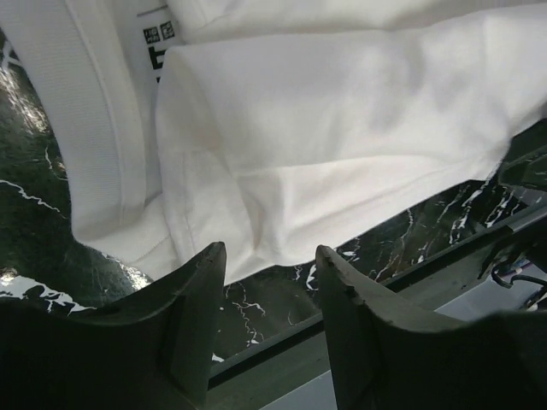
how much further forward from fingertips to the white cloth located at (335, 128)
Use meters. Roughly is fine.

0.03 metres

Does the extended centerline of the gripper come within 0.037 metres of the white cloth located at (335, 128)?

no

